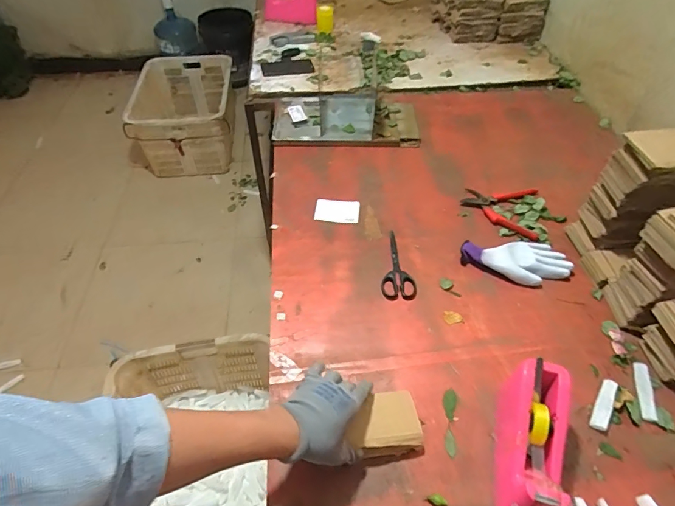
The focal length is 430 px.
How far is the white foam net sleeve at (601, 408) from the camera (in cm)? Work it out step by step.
Opposite edges: (611, 379), (596, 430)
Real size across the line of sight ≈ 8.1 cm
Apparent size = √((611 - 596)² + (430 - 379)²) = 53 px
Depth = focal length × real size / apparent size = 430 × 8.1 / 53 = 65.7 cm
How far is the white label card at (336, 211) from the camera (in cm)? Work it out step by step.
Opposite edges: (314, 210), (359, 212)
Real size across the line of sight ≈ 10.0 cm
Apparent size = √((359 - 314)² + (212 - 210)²) = 45 px
Depth = focal length × real size / apparent size = 430 × 10.0 / 45 = 95.6 cm
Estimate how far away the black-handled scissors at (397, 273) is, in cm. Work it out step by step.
Opposite edges: (392, 230), (391, 300)
Real size across the line of sight ≈ 13.8 cm
Apparent size = √((392 - 391)² + (300 - 230)²) = 70 px
Depth = focal length × real size / apparent size = 430 × 13.8 / 70 = 84.8 cm
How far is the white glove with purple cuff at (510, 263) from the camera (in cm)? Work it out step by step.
Opposite edges: (460, 256), (573, 269)
Real size across the line of sight ≈ 22.1 cm
Apparent size = √((573 - 460)² + (269 - 256)²) = 114 px
Depth = focal length × real size / apparent size = 430 × 22.1 / 114 = 83.4 cm
